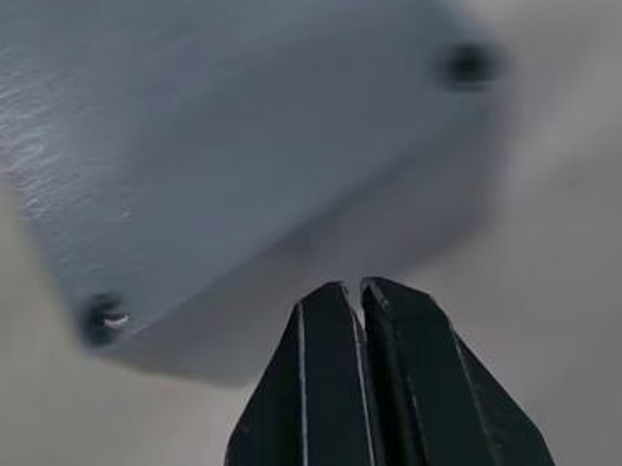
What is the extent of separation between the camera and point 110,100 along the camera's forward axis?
11.1 centimetres

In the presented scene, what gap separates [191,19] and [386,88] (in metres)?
0.036

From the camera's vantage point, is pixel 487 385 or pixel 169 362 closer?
pixel 487 385

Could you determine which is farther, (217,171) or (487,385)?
(217,171)

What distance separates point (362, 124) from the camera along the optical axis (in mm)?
99

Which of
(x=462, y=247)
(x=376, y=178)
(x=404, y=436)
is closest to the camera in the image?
(x=404, y=436)

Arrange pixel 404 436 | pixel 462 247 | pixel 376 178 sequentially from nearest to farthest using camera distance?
1. pixel 404 436
2. pixel 376 178
3. pixel 462 247

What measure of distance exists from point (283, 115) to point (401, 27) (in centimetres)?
2.3

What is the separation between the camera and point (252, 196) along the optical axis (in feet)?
0.327

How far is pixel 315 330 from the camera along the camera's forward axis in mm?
76

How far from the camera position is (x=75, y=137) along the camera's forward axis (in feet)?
0.363

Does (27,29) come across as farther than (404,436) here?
Yes

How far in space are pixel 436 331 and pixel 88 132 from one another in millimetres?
68

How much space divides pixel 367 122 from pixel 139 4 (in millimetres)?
48

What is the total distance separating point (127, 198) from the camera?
0.105 m

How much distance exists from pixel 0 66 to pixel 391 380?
95 millimetres

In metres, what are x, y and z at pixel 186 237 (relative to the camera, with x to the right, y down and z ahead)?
(-0.019, 0.001, 0.100)

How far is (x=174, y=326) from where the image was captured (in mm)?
103

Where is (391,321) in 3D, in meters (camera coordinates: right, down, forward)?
(0.009, 0.010, 0.075)

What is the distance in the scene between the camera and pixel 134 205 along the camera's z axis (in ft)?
0.341

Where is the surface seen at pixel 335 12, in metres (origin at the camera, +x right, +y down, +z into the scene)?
(0.004, -0.035, 0.106)

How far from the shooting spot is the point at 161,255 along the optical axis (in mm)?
101
